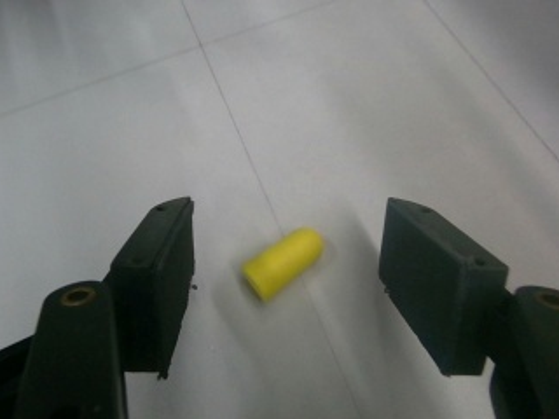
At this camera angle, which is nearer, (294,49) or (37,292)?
(37,292)

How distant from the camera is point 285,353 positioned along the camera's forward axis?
0.358 ft

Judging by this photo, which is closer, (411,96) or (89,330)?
(89,330)

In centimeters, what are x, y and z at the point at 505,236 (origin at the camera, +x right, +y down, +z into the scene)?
(6.9, 0.8, 12.1)

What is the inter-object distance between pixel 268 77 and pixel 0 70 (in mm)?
115

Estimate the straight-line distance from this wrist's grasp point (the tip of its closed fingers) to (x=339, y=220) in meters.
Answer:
0.022

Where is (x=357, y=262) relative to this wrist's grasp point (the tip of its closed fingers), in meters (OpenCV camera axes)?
(0.022, 0.010, 0.006)

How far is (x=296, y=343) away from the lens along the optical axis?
0.362 ft

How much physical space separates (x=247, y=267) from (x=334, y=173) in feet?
0.153

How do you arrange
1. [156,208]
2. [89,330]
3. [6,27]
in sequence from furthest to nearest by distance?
1. [6,27]
2. [156,208]
3. [89,330]

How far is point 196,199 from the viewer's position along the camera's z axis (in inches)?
5.04

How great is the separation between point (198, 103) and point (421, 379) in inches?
4.64

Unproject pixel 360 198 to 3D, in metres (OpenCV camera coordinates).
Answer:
(0.026, -0.004, 0.127)

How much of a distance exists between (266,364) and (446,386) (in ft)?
0.161

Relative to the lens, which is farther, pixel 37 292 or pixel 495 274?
pixel 37 292

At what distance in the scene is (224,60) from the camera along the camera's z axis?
0.152 metres

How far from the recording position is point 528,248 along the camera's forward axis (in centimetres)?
11.9

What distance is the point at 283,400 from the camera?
0.105 meters

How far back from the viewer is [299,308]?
0.114m

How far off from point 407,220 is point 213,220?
0.064 m

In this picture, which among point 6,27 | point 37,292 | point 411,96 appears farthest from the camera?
point 6,27

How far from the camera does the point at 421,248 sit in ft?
0.260

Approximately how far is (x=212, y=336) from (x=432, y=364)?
0.062 m

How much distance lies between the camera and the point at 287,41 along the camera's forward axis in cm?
15.4

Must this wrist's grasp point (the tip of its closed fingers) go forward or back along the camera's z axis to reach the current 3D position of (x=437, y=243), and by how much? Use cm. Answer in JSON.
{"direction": "back", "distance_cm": 3.9}

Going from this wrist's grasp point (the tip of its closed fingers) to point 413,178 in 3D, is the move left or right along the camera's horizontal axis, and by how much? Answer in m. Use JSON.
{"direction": "right", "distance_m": 0.043}

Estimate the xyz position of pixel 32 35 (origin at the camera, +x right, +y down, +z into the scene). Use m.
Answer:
(-0.110, -0.077, 0.160)
